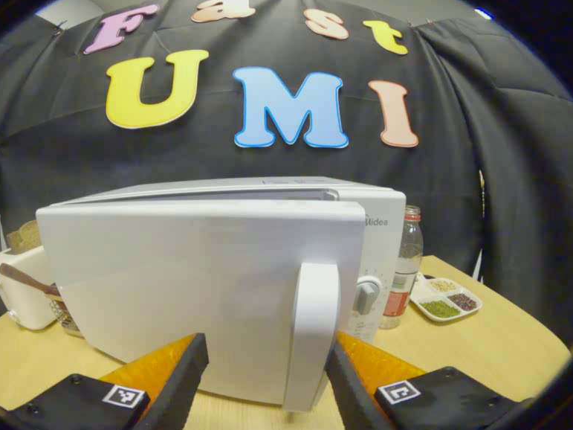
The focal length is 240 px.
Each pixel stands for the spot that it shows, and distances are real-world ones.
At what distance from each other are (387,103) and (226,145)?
0.616 meters

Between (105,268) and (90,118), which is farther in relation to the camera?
(90,118)

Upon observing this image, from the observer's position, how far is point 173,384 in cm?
6.9

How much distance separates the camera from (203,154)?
628 millimetres

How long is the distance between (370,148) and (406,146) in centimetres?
16.4

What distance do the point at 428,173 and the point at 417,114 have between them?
0.269 m

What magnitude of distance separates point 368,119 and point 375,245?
0.678 m

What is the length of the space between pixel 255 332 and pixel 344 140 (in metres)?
0.719

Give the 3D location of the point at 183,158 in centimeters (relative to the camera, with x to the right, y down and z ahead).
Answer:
(-28.8, -18.6, 61.2)

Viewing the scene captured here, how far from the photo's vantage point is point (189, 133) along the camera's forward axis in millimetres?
608

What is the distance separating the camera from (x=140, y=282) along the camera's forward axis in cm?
15.2

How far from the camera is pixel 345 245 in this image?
12.8cm

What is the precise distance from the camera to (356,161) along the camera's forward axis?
0.738 metres

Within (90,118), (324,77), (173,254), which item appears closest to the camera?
(173,254)

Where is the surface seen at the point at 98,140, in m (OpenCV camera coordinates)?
(-0.542, -0.267, 0.506)

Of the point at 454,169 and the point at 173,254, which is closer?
the point at 173,254

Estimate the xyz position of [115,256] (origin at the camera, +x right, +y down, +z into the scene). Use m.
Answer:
(-0.133, 0.035, 0.149)

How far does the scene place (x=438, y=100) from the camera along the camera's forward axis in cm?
76.9

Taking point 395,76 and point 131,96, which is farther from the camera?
point 395,76

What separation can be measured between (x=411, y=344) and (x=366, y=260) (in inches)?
9.61

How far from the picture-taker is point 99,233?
0.145m

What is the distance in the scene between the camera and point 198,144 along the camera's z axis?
621mm

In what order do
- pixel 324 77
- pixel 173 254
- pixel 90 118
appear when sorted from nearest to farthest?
pixel 173 254 → pixel 90 118 → pixel 324 77
